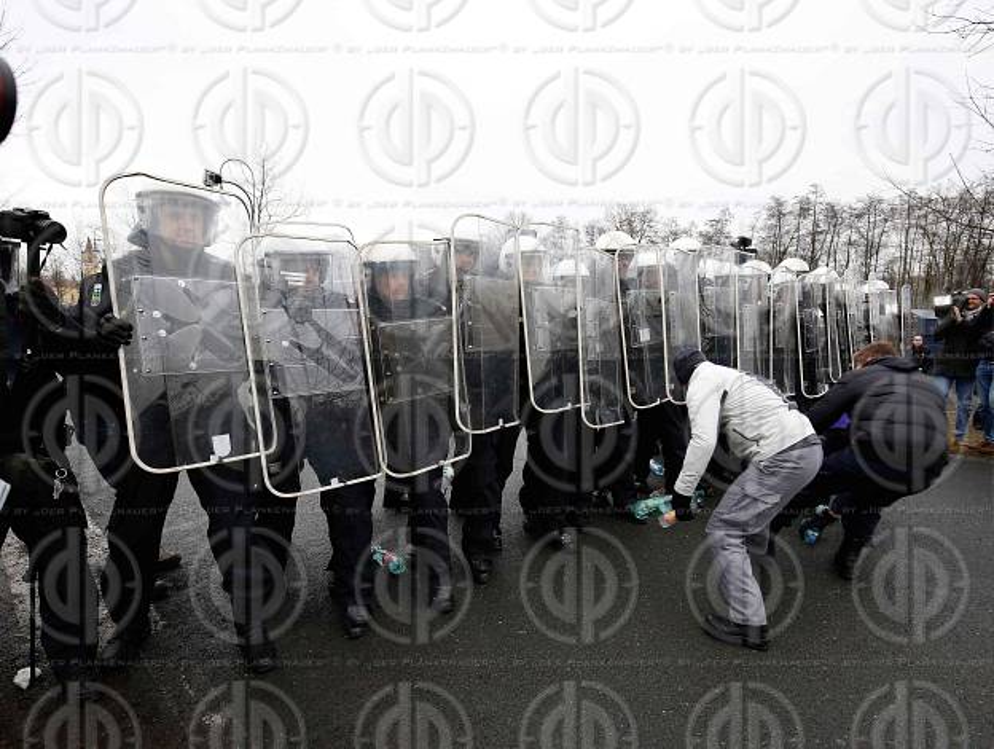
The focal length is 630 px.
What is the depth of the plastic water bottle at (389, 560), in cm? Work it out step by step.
Edges: (371, 553), (406, 569)
Actual span ≈ 24.0 cm
Span in pixels = √((406 - 371)² + (569 - 553)²) = 38 px
Depth = focal length · actual span / span in pixels = 630 · 24.0 / 38 = 397.9 cm
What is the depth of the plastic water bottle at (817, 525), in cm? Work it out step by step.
Edges: (830, 506), (802, 541)
Actual span ≈ 30.1 cm
Span in pixels = √((830 - 802)² + (541 - 506)²) = 45 px
Depth = focal length · actual span / span in pixels = 630 · 30.1 / 45 = 421.4 cm
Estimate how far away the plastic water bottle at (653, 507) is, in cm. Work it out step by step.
Edges: (631, 513), (671, 499)
Actual span ≈ 28.4 cm
Span in pixels = √((671 - 631)² + (513 - 499)²) = 42 px
Depth = focal length · actual span / span in pixels = 630 · 28.4 / 42 = 426.0 cm
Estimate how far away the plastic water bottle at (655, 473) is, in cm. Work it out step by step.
Edges: (656, 456), (655, 491)
Actual span ≈ 33.6 cm
Span in pixels = √((656 - 655)² + (491 - 456)²) = 35 px
Depth = focal length · actual span / span in pixels = 630 · 33.6 / 35 = 604.8 cm
